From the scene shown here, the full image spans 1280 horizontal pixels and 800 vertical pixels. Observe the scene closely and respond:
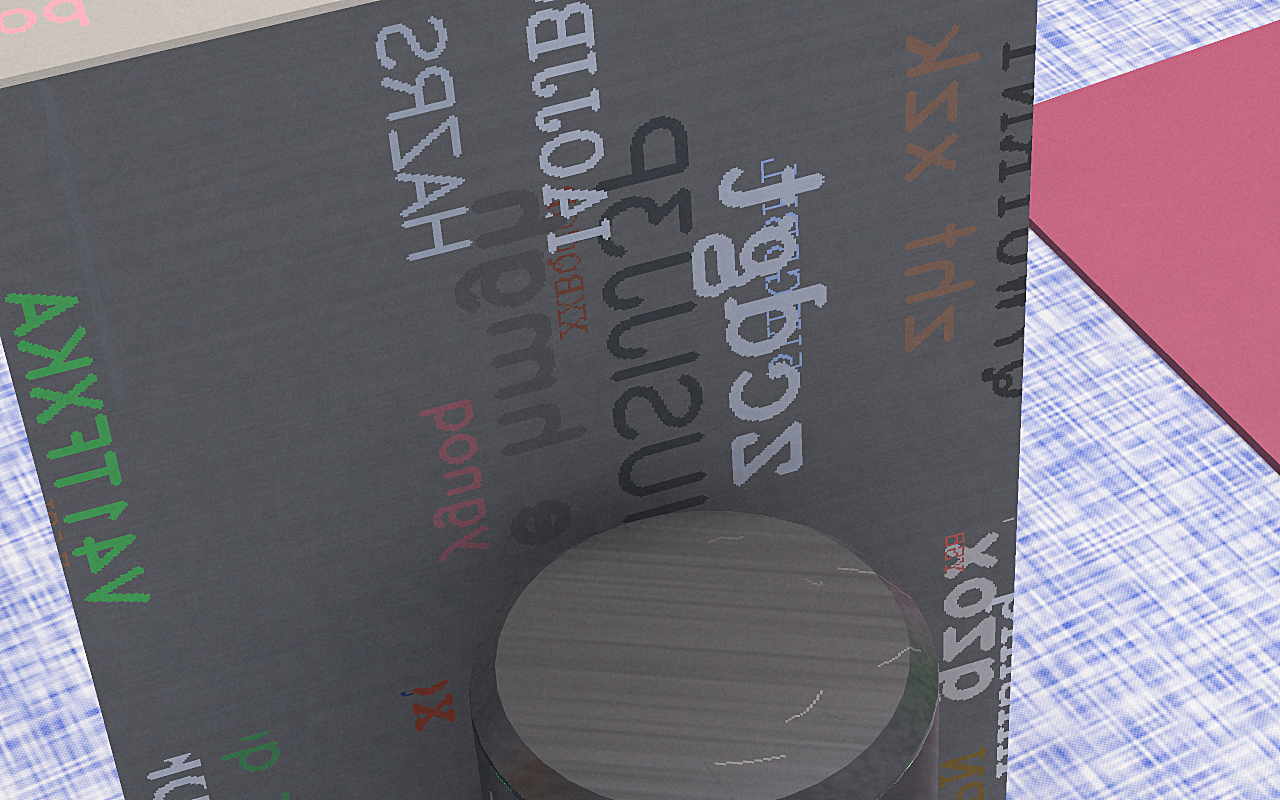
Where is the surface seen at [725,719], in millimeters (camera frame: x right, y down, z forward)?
(12, 44, 385)

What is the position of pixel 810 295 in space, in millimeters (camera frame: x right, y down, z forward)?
(25, -15, 418)

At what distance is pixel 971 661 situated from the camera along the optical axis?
48.2 centimetres

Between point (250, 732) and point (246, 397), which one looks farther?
point (250, 732)

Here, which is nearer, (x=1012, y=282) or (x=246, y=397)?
(x=246, y=397)

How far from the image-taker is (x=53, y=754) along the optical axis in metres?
0.553

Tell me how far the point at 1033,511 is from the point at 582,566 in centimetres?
20.1

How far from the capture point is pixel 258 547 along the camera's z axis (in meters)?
0.413

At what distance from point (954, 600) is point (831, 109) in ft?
0.353

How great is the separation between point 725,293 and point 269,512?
0.074 meters

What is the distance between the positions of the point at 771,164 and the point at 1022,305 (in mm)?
56

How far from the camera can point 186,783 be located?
438mm

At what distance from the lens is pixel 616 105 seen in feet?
1.263

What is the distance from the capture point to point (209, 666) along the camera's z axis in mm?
425

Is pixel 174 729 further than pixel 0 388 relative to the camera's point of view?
No

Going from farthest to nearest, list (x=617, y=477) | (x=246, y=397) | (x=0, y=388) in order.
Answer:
(x=0, y=388)
(x=617, y=477)
(x=246, y=397)

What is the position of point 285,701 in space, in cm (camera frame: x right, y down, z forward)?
(-5.5, 4.6, 43.4)

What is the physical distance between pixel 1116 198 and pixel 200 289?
1.085 ft

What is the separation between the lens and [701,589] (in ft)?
1.325

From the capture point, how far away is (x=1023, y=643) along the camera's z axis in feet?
1.837

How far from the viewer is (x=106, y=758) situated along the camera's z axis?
0.551 metres

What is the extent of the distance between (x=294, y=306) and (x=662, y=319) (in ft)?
0.183

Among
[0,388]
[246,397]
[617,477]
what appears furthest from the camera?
[0,388]
